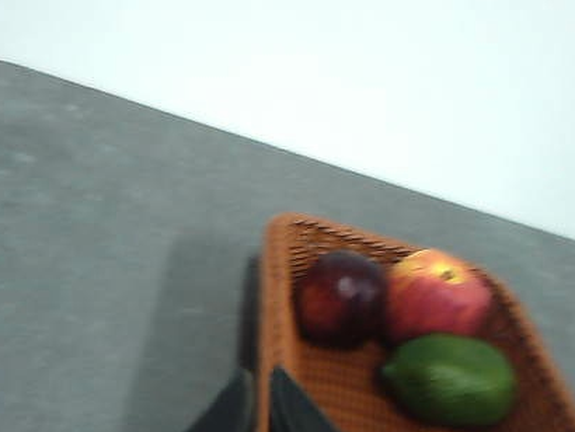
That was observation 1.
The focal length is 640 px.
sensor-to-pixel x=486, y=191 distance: 79.8 cm.
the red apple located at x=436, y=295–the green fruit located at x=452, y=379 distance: 6.1 cm.
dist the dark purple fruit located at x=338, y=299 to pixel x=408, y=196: 39.4 cm.
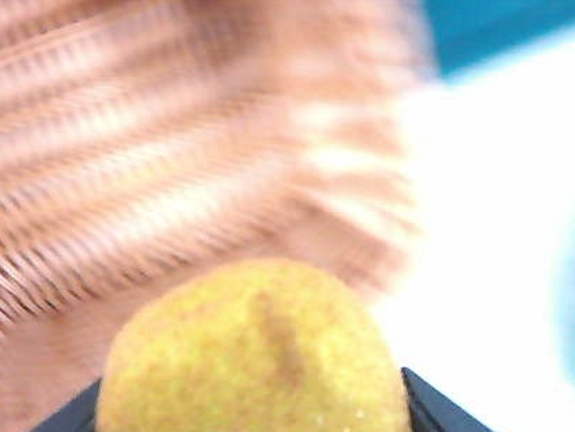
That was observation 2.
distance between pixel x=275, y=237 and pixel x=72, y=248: 8.2 cm.
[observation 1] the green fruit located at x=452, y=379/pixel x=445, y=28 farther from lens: Pixel x=445, y=28.
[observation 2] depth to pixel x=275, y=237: 26.0 cm.
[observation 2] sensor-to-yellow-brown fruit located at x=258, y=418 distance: 9.0 cm.
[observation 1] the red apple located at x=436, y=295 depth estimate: 41.9 cm.
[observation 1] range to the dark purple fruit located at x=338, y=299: 40.6 cm.
